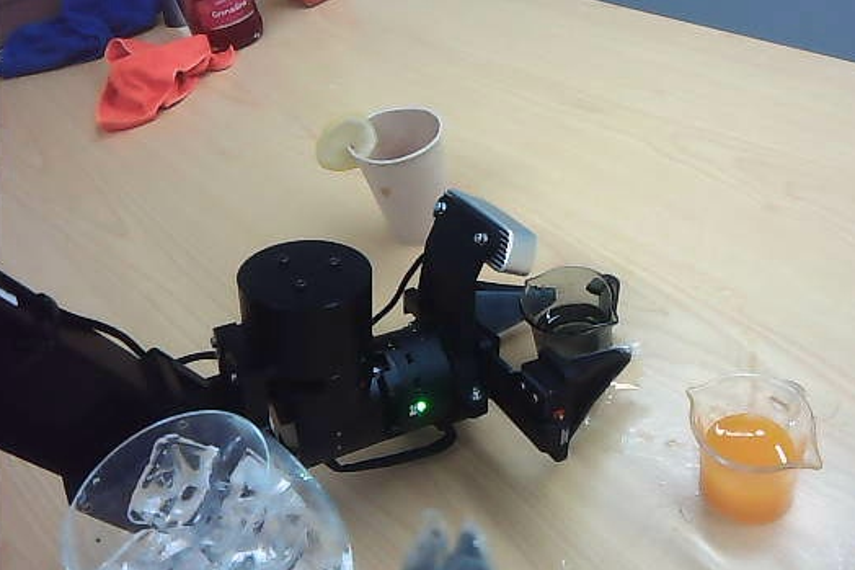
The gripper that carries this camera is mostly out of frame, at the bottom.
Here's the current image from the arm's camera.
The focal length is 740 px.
if the hand moves 50 centimeters straight ahead, does it still fall short of the small smoky-grey translucent measuring cup
Write 1 for yes and 0 for no.
0

distance gripper fingertips→the ice-filled goblet?
18.5 centimeters.

Sideways, where's the small smoky-grey translucent measuring cup compared to the fingertips?
Right 3.3 centimeters.

